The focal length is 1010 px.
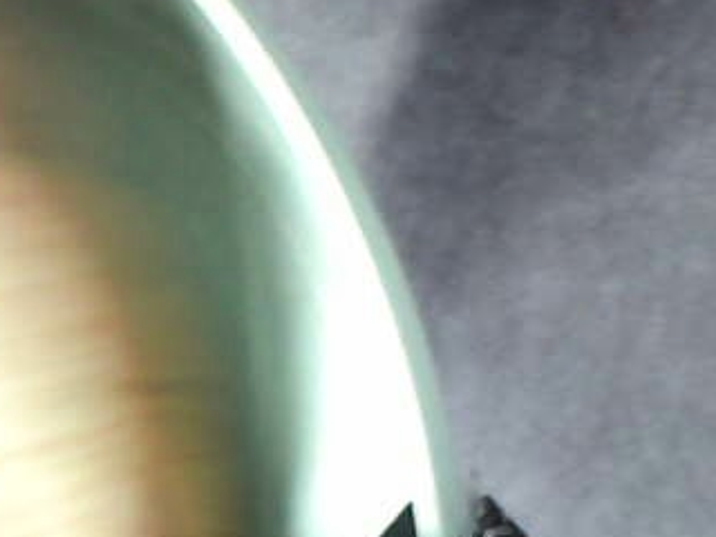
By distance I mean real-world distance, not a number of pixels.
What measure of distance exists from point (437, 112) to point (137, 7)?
156mm

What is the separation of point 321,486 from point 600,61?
16.7 centimetres

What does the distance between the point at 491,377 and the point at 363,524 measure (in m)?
0.137

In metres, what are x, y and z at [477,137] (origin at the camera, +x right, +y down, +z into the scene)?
(0.036, -0.039, 0.301)

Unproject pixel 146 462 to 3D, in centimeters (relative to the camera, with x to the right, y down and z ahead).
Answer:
(-3.5, 3.2, 17.0)

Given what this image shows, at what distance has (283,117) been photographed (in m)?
0.129

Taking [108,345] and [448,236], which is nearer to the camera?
[108,345]

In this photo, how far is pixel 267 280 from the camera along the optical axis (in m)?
0.169

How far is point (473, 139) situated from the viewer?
30.2 centimetres

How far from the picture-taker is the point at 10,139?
171 mm

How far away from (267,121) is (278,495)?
62mm

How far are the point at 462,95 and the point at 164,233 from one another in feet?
0.501

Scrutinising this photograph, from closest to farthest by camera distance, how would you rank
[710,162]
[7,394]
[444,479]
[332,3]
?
[444,479] < [7,394] < [710,162] < [332,3]

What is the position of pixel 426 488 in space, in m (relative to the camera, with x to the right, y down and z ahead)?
(0.008, 0.026, 0.116)

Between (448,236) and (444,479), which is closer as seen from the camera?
(444,479)

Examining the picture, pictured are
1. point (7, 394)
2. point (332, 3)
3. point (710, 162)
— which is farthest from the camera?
point (332, 3)

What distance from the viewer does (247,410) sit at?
0.174m

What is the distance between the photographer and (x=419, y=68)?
0.317 m

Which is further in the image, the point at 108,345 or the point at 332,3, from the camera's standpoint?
the point at 332,3

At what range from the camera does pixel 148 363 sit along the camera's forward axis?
172 millimetres

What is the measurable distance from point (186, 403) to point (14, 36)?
0.067 meters

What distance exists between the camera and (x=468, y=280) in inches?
11.67

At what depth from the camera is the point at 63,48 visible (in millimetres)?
177
